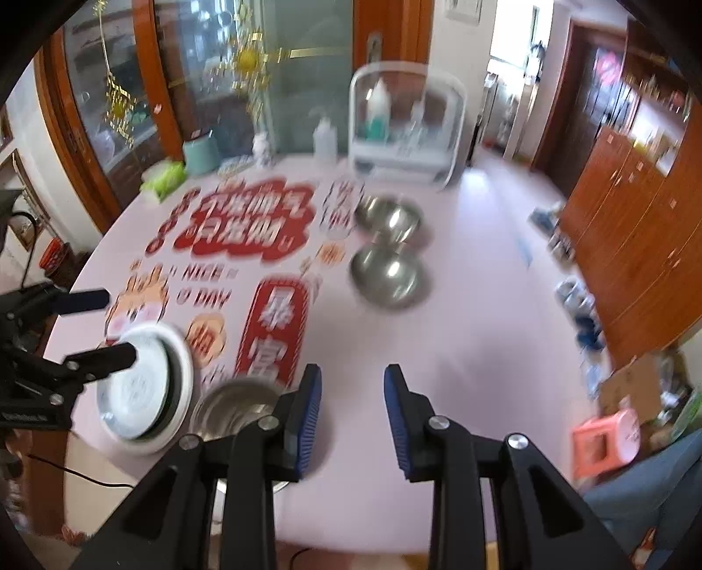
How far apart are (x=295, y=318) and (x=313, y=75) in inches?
25.95

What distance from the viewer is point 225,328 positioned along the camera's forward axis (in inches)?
15.52

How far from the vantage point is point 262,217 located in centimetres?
54.2

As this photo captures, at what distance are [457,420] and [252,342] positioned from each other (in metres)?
0.316

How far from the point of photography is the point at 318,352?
375mm

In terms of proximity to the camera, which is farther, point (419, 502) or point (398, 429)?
point (419, 502)

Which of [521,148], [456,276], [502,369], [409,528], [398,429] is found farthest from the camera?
[521,148]

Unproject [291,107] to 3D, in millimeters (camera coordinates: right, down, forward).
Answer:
(-177, -572, 622)

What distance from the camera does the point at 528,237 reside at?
161.7 centimetres

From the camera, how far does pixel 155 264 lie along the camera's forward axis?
0.473 metres

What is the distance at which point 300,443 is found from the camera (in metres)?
0.073

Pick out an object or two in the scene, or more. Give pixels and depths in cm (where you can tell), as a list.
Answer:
- wooden cabinet [637,227]
- table [482,307]: 42.0 cm
- plates [144,390]: 31.1 cm
- white dish rack [406,119]: 50.0 cm
- pink stool [608,443]
- tissue pack [163,176]: 59.7 cm

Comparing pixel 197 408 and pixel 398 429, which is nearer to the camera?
pixel 398 429

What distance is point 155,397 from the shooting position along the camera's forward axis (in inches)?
12.08

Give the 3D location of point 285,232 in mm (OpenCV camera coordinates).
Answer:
(-133, -139, 514)

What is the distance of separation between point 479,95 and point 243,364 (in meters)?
0.807

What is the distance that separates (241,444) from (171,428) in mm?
336

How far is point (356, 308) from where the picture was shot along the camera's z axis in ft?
1.368
